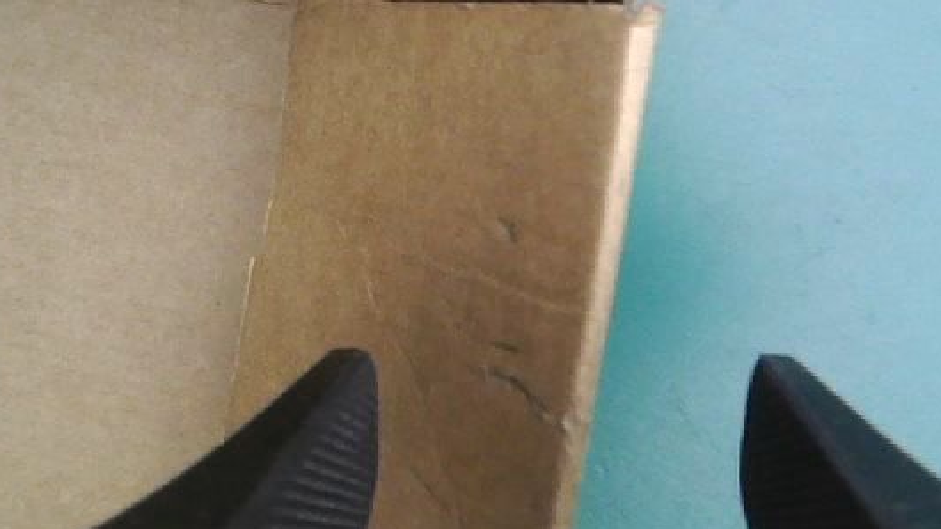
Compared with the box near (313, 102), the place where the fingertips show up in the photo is lower.
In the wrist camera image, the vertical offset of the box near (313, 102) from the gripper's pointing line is 1.8cm up.
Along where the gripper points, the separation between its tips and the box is 9.8cm.
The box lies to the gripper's left.
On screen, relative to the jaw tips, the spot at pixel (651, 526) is lower.
